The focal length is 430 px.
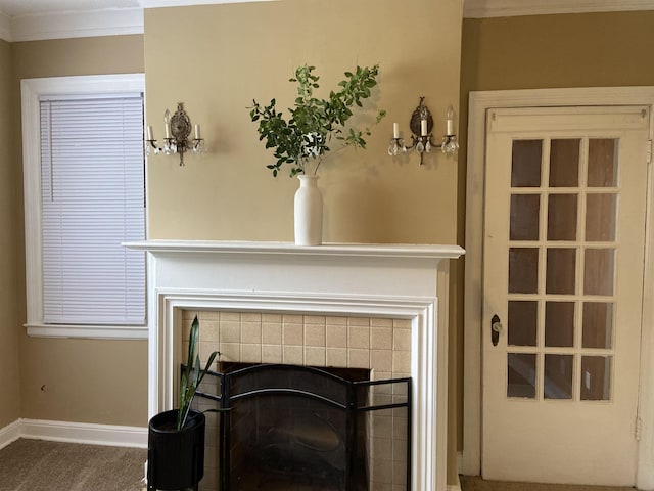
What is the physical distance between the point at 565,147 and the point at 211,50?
1874 mm

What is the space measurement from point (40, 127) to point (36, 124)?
0.09 feet

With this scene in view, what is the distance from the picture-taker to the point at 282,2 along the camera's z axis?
2.03 meters

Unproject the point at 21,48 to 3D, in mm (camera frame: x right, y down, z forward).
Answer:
(-1836, -1184, 2602)

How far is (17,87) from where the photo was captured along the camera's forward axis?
2617 mm

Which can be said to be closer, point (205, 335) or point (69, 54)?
point (205, 335)

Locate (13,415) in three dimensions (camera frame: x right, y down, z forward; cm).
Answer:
(-196, 106, 271)

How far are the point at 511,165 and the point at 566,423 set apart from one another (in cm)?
142

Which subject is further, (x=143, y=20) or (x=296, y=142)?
(x=143, y=20)

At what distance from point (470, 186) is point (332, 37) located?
1.03m

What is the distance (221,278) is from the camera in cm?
204

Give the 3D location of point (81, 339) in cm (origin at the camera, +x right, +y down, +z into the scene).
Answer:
(-151, 58, 266)

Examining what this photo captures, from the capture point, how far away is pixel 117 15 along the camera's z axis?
2475mm

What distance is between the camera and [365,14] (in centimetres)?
199

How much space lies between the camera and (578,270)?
2285mm

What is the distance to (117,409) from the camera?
2654mm

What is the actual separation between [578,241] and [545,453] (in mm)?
1149

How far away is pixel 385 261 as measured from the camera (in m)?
1.91

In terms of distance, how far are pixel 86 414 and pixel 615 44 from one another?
12.0 ft

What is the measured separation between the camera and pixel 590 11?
7.25 feet
